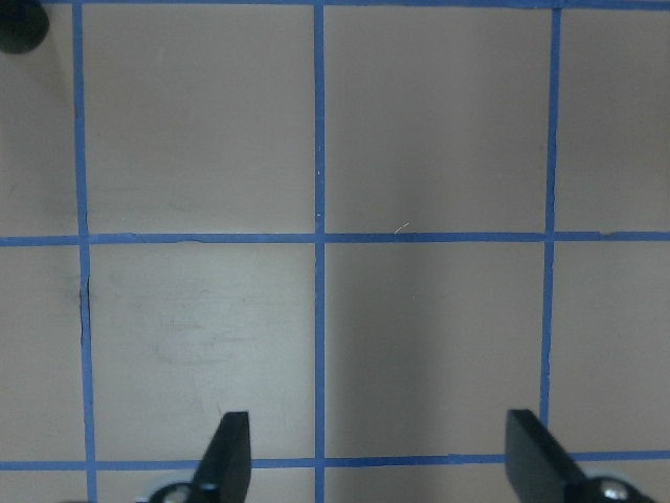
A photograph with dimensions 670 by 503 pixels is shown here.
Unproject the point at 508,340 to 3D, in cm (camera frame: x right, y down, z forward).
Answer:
(17.9, 9.5, 51.3)

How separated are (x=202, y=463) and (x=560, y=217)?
47.9 centimetres

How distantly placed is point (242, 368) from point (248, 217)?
0.158m

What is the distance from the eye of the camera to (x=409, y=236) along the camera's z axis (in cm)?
50.3

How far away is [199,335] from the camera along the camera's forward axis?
1.649 feet

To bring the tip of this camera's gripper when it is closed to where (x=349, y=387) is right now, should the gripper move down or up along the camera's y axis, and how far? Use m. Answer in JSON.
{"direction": "down", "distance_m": 0.086}

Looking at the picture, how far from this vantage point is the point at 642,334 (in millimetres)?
518

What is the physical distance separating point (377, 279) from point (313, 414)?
158mm

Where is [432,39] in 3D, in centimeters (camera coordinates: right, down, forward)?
(9.5, -21.5, 49.3)

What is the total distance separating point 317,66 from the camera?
19.32 inches

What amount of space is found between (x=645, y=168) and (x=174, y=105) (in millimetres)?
492

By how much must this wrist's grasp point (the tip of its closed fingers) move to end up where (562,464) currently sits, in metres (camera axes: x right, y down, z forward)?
(0.042, -0.007, -0.045)

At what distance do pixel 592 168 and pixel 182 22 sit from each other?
445mm

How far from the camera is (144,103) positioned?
0.488 metres

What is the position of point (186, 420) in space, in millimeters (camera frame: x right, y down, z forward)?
(-160, 178, 508)

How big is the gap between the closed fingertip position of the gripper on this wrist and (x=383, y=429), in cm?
37.9

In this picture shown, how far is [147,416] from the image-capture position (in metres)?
0.506

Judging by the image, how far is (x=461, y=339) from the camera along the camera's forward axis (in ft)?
1.678

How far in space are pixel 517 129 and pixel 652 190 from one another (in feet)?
0.520

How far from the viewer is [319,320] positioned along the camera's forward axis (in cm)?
50.6

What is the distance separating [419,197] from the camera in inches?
19.75

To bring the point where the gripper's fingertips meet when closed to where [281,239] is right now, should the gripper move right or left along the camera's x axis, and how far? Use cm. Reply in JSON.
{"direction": "left", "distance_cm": 7.2}
